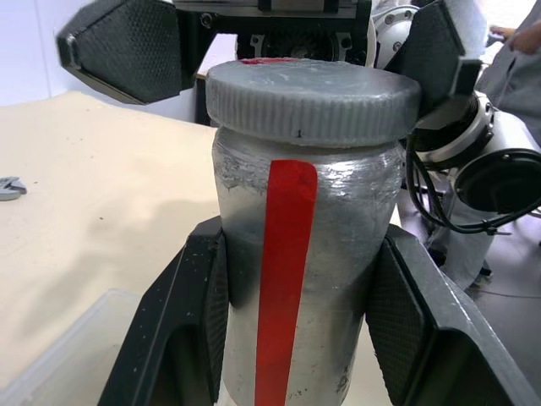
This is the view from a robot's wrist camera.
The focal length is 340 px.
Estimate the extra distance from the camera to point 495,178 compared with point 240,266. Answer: about 7.9 inches
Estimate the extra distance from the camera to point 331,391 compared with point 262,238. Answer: about 0.9 inches
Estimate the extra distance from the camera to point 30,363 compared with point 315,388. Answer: about 4.6 inches
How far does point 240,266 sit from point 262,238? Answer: about 0.5 inches
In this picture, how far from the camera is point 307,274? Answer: about 2.8 inches
